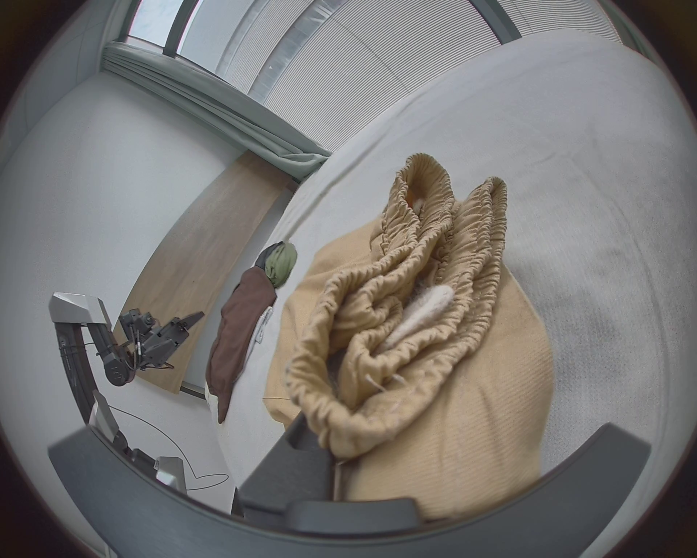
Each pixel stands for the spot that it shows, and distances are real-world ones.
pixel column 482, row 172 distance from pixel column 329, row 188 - 18.6 inches
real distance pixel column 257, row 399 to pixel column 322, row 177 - 33.8 inches
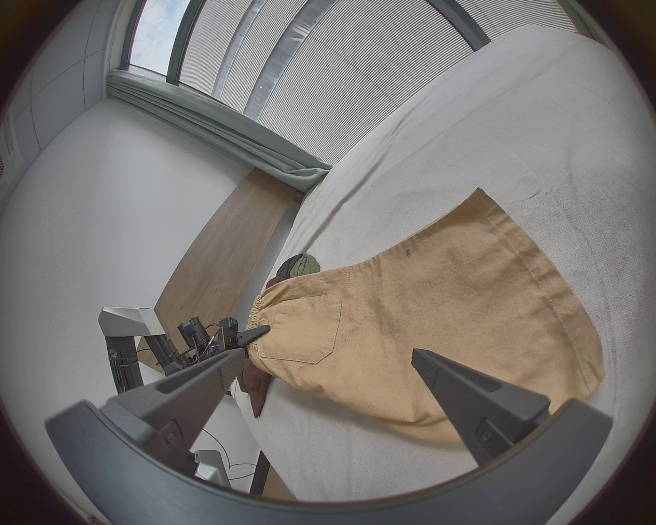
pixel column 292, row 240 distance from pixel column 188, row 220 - 26.4 inches
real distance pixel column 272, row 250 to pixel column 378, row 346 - 40.6 inches
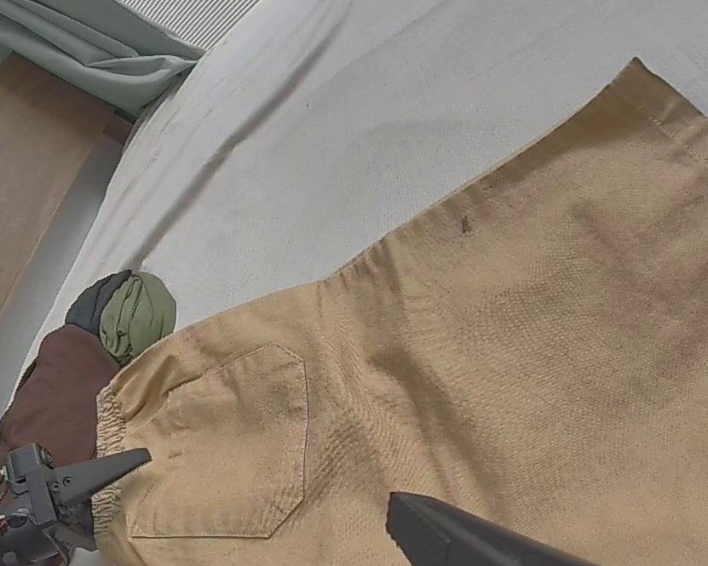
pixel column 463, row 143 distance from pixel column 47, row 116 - 48.3 inches
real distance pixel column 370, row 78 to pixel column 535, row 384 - 13.9 inches
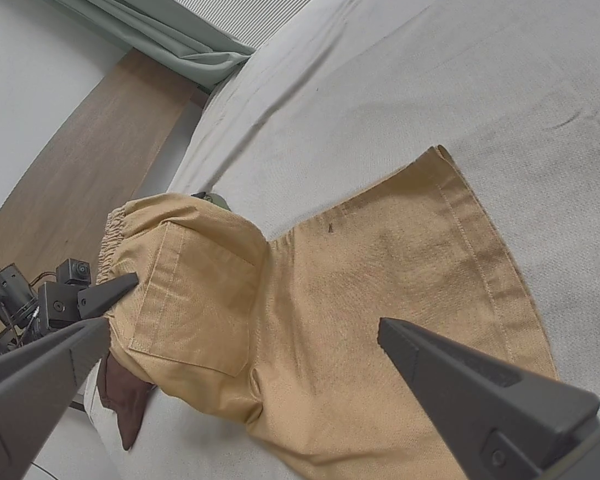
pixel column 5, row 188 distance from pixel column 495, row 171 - 47.0 inches
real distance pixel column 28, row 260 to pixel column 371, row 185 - 38.6 inches
